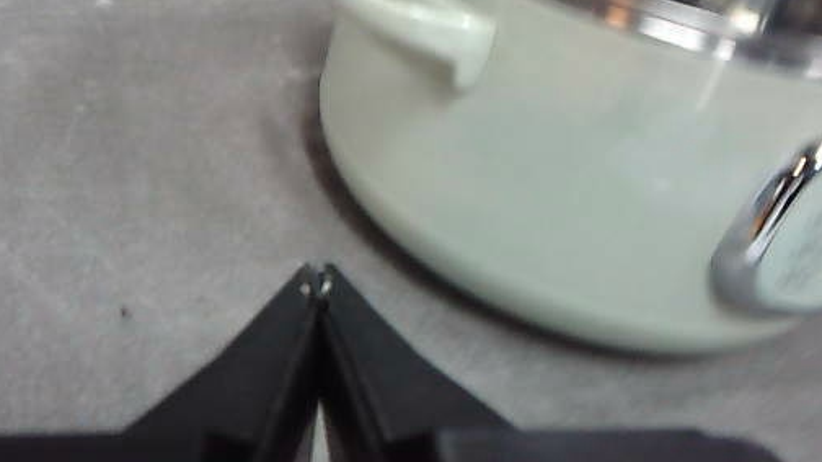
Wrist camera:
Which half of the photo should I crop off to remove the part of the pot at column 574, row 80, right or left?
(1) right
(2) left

1

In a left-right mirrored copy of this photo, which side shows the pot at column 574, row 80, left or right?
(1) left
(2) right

1

